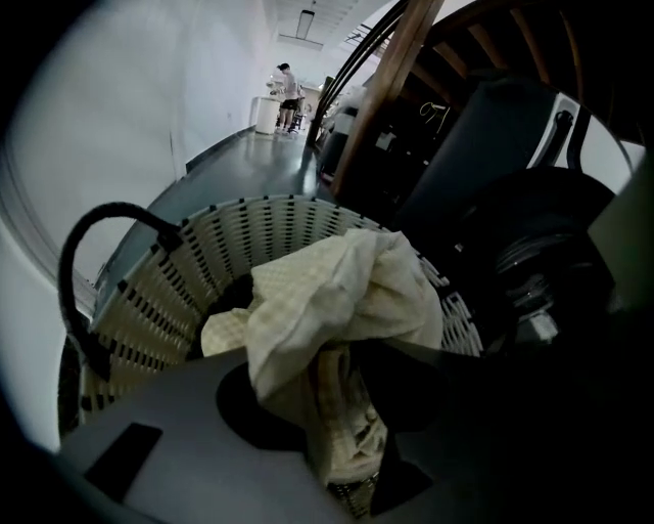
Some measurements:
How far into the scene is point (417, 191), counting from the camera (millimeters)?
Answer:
534 millimeters
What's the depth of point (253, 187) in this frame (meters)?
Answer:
0.967 meters
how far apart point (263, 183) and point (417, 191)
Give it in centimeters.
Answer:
103.3 centimeters
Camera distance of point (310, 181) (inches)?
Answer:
51.4 inches
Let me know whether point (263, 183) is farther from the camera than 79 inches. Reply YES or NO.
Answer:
NO
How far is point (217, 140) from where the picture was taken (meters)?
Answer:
1.210 meters
